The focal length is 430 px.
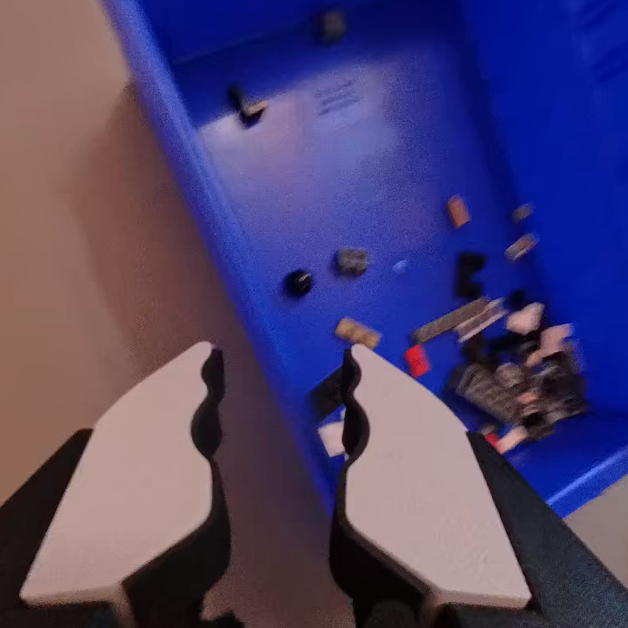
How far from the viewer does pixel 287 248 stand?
8.99 inches

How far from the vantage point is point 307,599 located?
0.220 m

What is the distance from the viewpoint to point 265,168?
0.749 ft

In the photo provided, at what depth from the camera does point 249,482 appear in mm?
214

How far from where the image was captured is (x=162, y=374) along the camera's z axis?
106 millimetres

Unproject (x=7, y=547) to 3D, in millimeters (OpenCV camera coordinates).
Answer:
(-47, 36, 59)

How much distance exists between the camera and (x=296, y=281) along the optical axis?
0.722 ft

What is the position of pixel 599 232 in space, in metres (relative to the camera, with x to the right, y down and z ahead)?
(0.149, -0.040, 0.247)

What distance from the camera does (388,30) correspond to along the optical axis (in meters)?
0.254

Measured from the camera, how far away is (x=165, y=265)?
8.22 inches

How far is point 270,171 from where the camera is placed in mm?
229

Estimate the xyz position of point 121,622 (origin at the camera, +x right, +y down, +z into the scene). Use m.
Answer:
(-0.028, 0.045, 0.055)

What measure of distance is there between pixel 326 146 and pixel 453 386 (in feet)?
0.479
